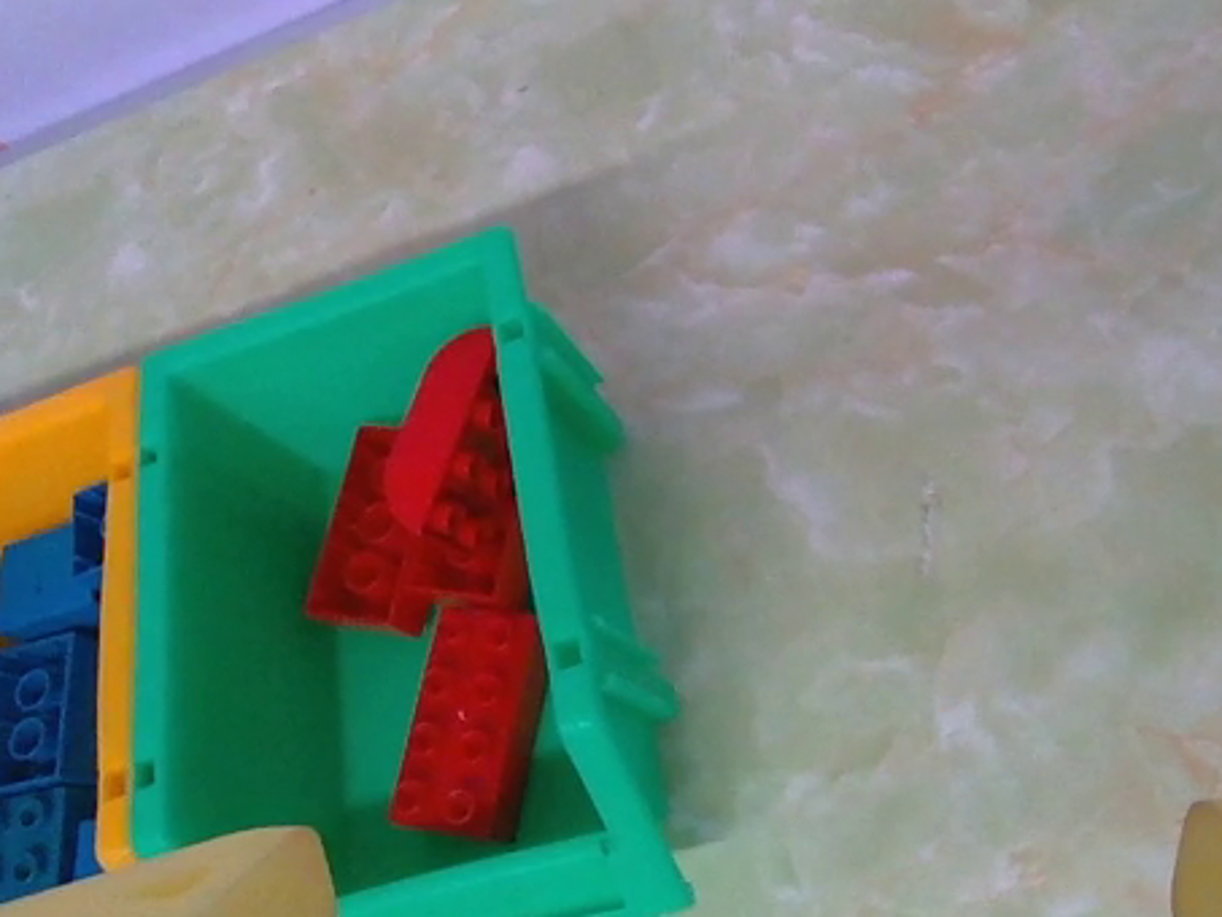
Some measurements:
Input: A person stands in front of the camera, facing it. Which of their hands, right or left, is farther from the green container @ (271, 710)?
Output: Left.
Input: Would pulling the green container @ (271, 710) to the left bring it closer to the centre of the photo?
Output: No.
